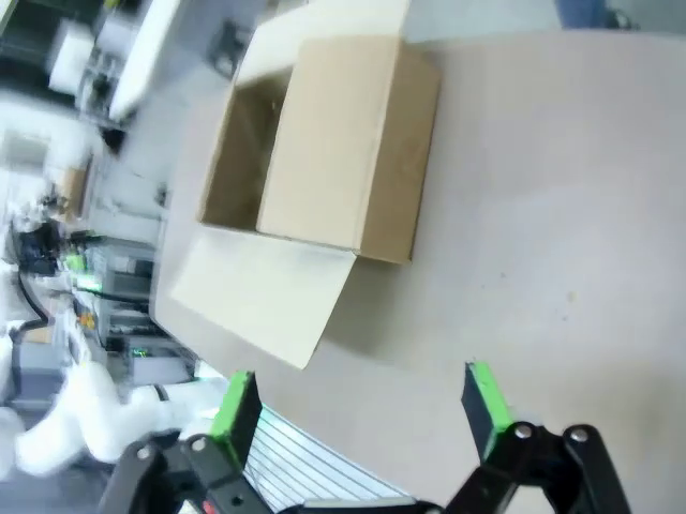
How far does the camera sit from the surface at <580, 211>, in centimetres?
33.7 centimetres.

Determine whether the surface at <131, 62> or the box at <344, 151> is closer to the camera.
The box at <344, 151>.

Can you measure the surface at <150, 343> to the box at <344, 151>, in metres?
2.122 metres.

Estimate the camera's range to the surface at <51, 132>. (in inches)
154.9 inches.

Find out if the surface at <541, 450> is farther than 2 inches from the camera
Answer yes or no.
Yes.

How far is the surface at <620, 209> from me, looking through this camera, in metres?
0.309 metres.

